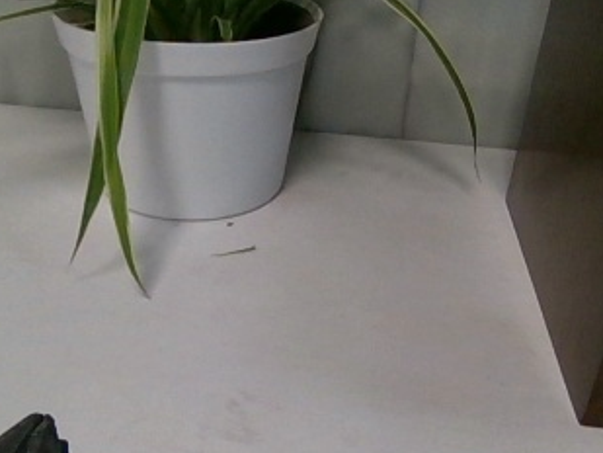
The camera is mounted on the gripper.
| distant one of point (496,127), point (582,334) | point (496,127) |
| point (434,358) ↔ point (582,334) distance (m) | 0.082 |
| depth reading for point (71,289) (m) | 0.480 |
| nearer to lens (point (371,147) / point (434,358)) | point (434,358) |
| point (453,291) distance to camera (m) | 0.499 |
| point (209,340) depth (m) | 0.442 |
